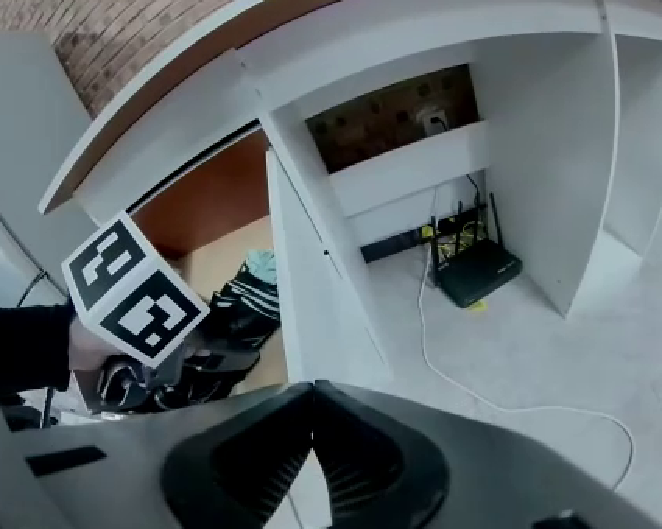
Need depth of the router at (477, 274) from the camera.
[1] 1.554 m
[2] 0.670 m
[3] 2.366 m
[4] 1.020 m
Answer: 2
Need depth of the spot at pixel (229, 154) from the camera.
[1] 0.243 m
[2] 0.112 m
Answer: 1
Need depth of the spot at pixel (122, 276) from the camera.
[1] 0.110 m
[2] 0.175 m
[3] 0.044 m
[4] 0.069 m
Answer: 1
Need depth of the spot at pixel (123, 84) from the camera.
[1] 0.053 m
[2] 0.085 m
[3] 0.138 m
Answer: 3
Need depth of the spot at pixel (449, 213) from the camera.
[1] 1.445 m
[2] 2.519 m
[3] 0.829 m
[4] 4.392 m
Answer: 3
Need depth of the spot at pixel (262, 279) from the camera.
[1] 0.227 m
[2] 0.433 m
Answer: 1
